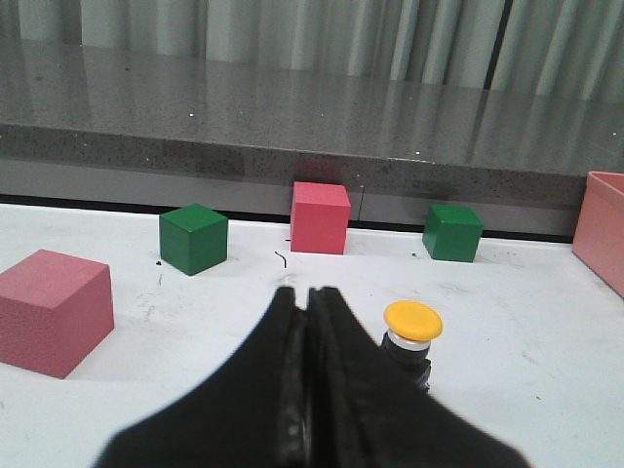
(1) How wide should I open the fingers to get around the green cube at (193, 231), in mm?
Solution: 63 mm
(2) What's the distance between the pink cube at (55, 294) and the green cube at (193, 231), in mm?
Solution: 142 mm
